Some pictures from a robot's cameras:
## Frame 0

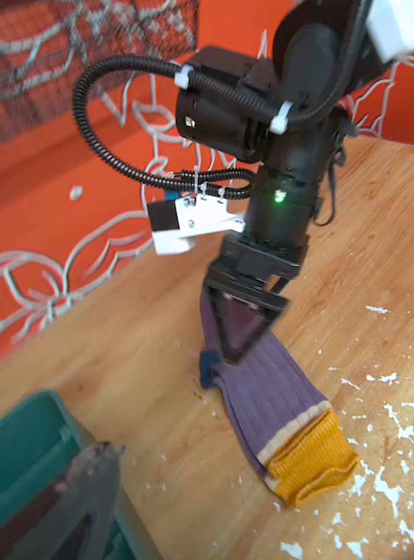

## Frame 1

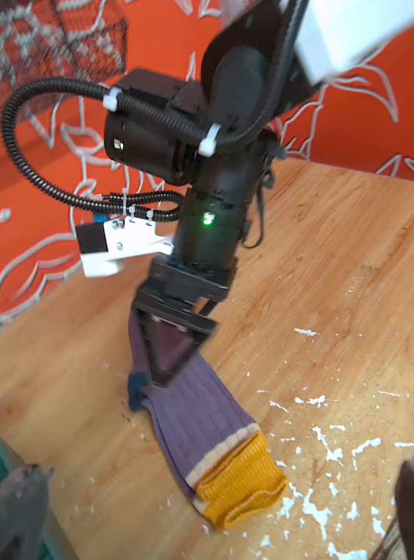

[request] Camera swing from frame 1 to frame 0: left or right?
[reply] Left.
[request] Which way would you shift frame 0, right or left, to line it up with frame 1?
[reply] Left.
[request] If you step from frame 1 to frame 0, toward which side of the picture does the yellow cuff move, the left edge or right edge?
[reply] Right edge.
